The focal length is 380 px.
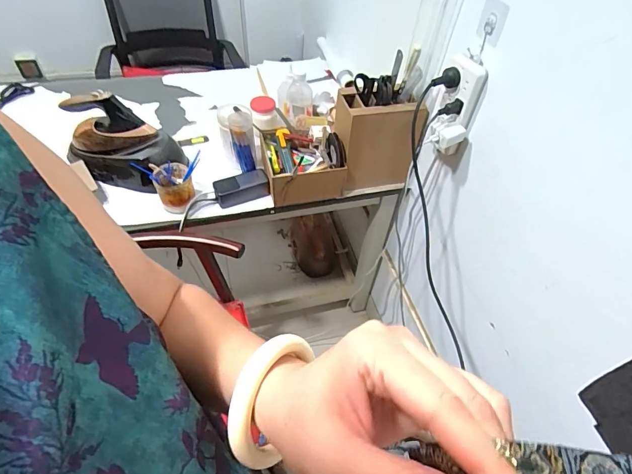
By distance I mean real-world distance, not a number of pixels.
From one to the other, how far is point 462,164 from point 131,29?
1.450 meters

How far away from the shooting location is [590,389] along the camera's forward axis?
566mm

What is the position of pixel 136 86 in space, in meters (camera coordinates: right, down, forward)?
(-0.568, -0.479, 1.241)

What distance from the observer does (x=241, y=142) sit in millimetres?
883

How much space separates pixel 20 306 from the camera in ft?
0.537

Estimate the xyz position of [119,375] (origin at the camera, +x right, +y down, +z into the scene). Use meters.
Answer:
(-0.099, 0.070, 0.198)

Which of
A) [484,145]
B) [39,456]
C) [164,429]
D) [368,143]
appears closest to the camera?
[39,456]

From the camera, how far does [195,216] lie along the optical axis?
93.9cm

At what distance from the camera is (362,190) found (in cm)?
98.6

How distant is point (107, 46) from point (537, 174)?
64.87 inches

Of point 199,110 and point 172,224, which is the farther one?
point 199,110

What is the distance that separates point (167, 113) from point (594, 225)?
114.9 cm

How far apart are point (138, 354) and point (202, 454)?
6.8 centimetres

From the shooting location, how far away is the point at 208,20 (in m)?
1.503

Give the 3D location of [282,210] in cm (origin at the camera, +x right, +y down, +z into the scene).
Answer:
(-8.2, -6.8, 97.3)

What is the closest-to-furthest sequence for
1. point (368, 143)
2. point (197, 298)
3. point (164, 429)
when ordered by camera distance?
point (164, 429) → point (197, 298) → point (368, 143)

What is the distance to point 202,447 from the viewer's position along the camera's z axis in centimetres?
22.0

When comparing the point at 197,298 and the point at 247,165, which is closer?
the point at 197,298

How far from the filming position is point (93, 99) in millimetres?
869

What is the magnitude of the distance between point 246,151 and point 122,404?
2.524ft

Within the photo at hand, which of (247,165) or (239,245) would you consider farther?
(247,165)

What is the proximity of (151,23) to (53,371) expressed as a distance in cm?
170.8

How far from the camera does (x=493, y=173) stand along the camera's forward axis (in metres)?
0.813
